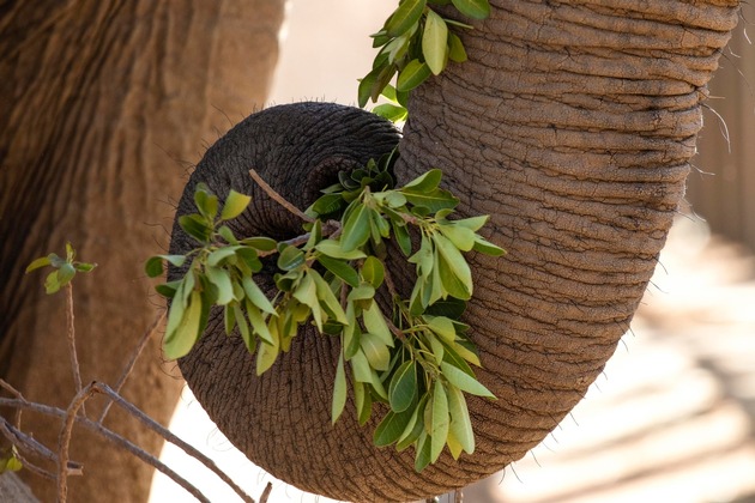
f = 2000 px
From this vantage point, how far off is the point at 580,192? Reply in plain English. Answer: The z-distance from the camera to the point at 580,192 is 170 cm.
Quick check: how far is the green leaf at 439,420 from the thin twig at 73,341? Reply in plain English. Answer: The real-world distance between the green leaf at 439,420 and the thin twig at 73,341 is approximately 64 cm.
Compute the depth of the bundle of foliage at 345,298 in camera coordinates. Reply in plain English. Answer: From the lens, the bundle of foliage at 345,298 is about 170 cm away.
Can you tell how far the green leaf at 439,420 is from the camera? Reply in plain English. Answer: The range from the camera to the green leaf at 439,420 is 168 cm.
